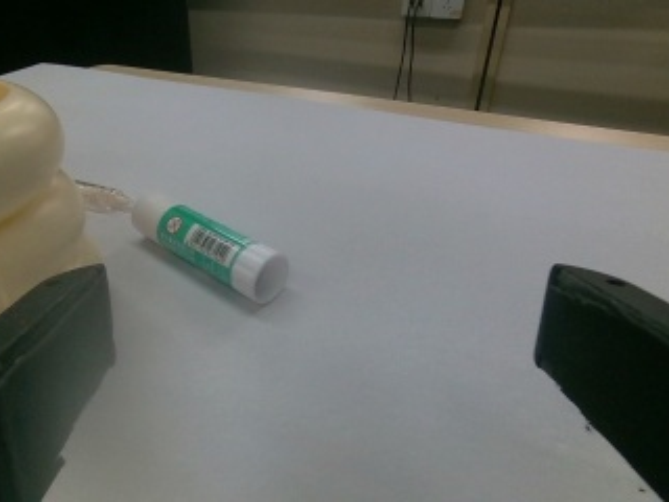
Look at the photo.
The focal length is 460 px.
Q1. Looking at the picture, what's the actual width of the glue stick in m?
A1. 0.022

